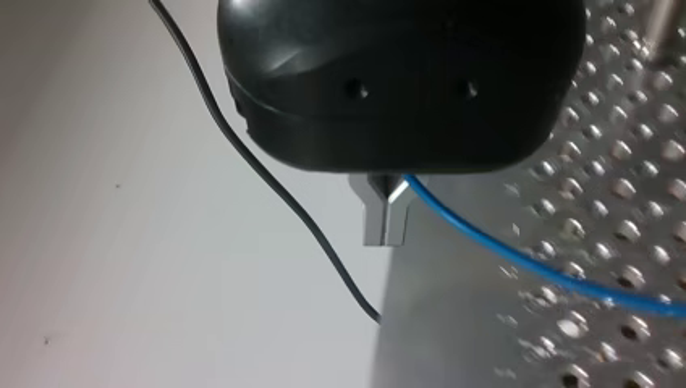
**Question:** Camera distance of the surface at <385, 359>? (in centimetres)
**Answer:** 19 cm.

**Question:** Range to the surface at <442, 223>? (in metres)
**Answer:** 0.22 m.

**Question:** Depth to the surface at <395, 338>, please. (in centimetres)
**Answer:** 20 cm.

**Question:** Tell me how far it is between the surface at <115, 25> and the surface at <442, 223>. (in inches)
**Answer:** 60 in.

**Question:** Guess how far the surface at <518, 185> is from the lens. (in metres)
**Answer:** 0.22 m.

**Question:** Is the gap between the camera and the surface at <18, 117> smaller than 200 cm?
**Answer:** Yes.

